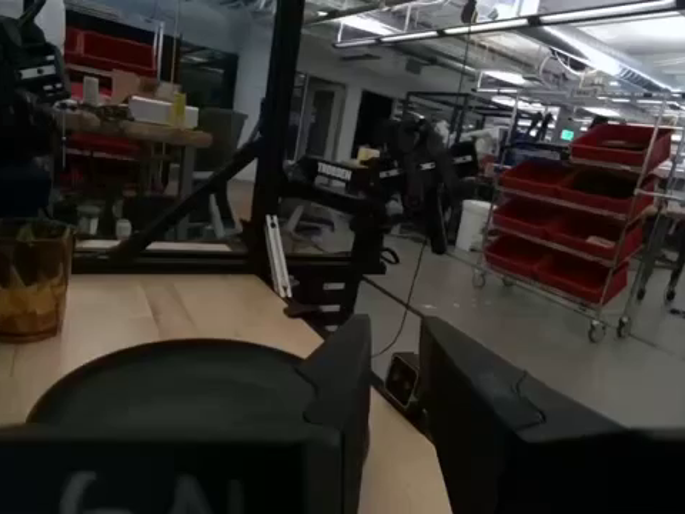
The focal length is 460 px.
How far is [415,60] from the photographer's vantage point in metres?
5.578

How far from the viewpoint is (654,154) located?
288.6 centimetres

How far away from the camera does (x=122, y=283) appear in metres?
0.683

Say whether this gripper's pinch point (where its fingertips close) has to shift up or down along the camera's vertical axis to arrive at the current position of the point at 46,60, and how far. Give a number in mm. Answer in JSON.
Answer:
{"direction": "up", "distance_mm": 227}

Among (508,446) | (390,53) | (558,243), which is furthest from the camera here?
(390,53)

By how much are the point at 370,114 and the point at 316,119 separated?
0.658 meters

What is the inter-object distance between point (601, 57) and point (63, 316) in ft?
20.140

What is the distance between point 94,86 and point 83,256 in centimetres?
234.6

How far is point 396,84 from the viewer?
5588 millimetres

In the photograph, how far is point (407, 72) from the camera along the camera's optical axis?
559.3 cm

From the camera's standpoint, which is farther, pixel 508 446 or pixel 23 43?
pixel 23 43

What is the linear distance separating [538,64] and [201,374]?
6034 millimetres

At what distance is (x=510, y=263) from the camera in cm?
363.7

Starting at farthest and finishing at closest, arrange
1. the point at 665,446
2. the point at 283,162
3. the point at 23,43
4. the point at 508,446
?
the point at 283,162, the point at 23,43, the point at 508,446, the point at 665,446

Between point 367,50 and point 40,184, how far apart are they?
5.456m

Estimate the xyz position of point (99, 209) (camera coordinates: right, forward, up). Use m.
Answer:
(-1.477, 2.856, 0.291)

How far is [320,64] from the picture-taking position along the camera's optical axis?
213.82 inches

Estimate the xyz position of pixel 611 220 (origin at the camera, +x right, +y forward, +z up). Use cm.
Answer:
(186.3, 311.2, 25.3)

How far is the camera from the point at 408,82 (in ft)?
18.397

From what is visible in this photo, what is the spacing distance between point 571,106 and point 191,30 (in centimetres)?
416.9

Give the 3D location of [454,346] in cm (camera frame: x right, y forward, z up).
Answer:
(2.1, 8.6, -1.7)

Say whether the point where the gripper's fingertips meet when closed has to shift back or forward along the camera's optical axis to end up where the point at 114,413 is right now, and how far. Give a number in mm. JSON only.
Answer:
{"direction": "forward", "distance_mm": 264}

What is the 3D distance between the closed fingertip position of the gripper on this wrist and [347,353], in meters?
0.030

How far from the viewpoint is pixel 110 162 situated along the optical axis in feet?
10.472

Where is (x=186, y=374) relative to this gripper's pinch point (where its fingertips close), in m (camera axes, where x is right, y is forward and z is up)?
(-0.160, 0.328, -0.090)

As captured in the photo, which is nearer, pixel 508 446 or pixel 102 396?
pixel 508 446

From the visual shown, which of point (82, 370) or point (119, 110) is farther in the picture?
point (119, 110)
